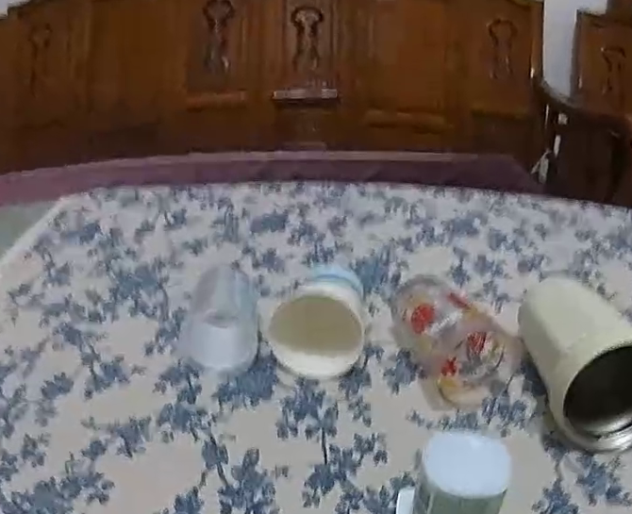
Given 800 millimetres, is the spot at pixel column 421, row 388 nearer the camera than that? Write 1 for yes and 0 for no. 1
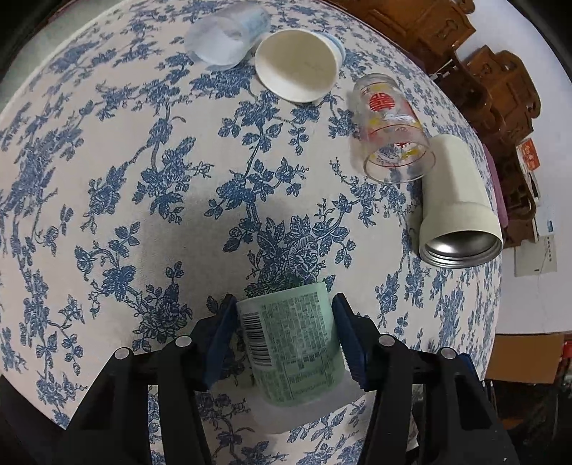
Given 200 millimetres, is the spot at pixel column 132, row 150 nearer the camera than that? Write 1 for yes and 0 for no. 1
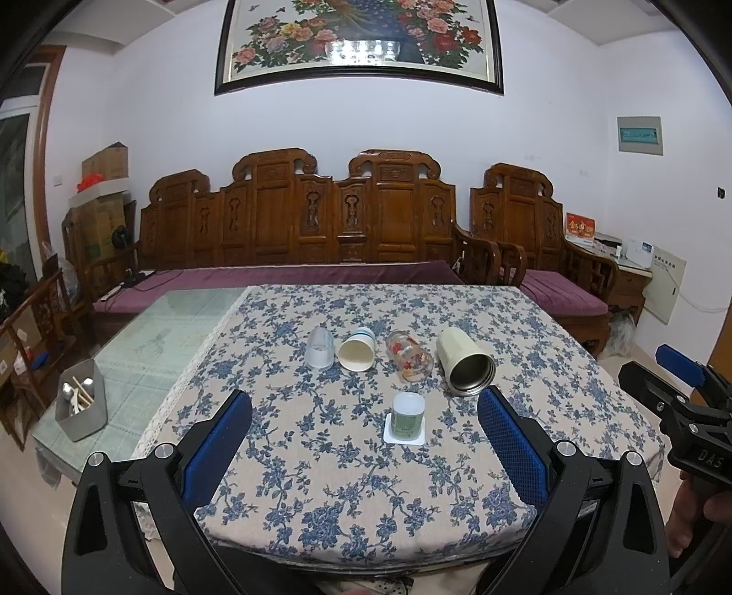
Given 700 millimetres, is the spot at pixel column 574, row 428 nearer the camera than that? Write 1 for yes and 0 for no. 1
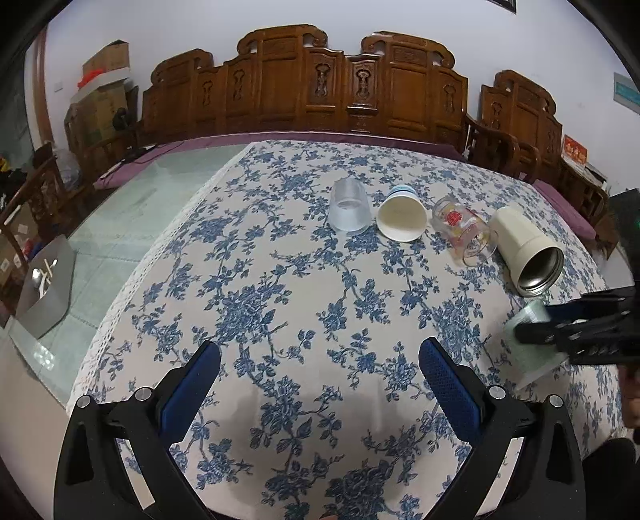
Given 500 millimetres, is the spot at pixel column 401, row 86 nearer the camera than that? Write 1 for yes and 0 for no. 0
